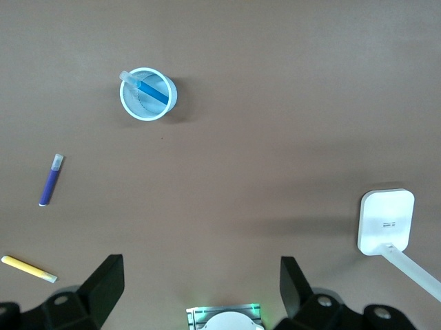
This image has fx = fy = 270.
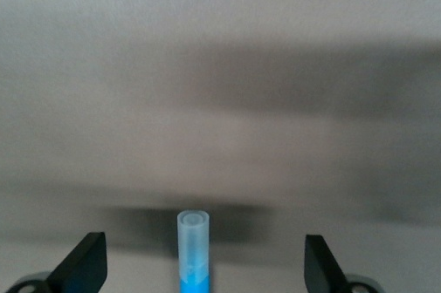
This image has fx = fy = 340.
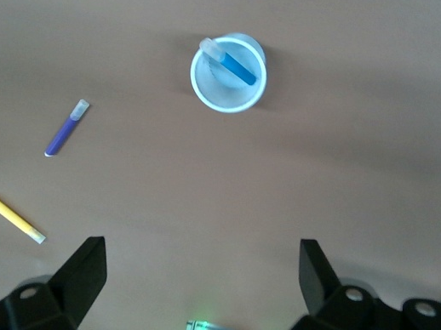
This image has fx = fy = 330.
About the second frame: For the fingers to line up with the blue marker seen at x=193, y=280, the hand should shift 0.9 cm left.
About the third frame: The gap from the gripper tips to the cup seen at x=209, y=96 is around 27.6 cm.
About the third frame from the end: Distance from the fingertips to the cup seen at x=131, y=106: 40.2 cm.
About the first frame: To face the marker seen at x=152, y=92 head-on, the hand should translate 11.4 cm left and 15.7 cm up.
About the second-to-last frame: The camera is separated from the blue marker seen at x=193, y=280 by 17.1 cm.
